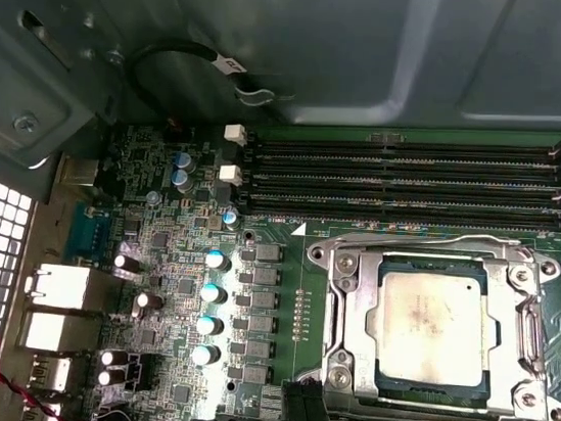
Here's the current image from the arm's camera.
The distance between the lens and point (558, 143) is 17.4 cm.
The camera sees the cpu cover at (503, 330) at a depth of 15.5 cm.
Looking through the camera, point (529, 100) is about 16.8 cm away.
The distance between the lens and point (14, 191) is 15.5 cm.
